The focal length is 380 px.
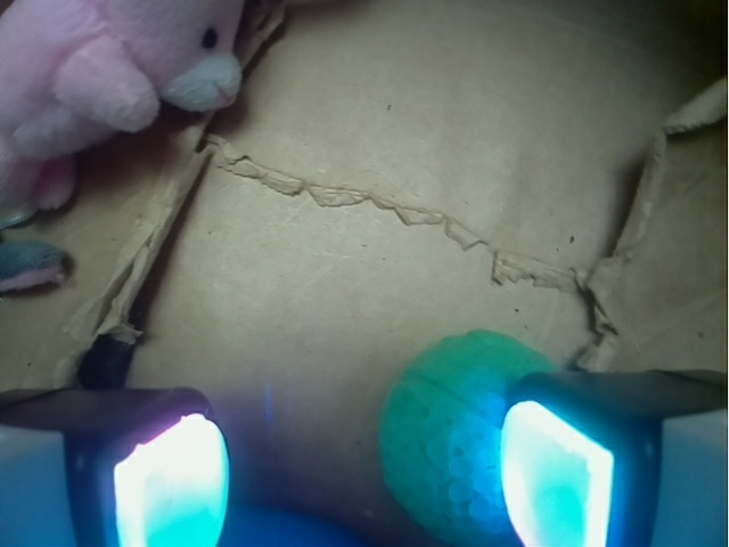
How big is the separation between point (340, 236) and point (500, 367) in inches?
1.94

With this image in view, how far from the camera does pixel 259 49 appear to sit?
0.339ft

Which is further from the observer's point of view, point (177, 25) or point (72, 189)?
point (72, 189)

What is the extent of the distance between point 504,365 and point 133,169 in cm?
10.6

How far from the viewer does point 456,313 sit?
9.4 centimetres

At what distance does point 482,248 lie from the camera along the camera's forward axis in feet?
0.32

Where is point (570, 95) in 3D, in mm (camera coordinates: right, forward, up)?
(62, 99, 51)

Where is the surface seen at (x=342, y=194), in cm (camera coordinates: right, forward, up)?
(-0.1, 9.8, 2.2)

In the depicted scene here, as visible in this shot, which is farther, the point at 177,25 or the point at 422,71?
the point at 422,71

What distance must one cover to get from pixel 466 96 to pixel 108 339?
112mm

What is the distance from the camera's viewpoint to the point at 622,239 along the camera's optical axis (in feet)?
0.30

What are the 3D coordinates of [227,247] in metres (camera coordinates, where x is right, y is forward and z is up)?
(-0.031, 0.098, 0.008)

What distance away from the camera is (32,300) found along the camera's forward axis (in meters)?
0.10

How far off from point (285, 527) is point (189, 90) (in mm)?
106

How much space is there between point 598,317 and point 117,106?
4.65 inches

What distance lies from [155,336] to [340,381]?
49 mm

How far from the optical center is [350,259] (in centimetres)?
9.7

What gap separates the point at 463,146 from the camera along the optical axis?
0.10m

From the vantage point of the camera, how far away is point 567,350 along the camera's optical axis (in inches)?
3.61

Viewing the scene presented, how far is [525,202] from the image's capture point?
97 millimetres

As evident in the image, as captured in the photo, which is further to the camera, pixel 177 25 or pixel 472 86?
pixel 472 86
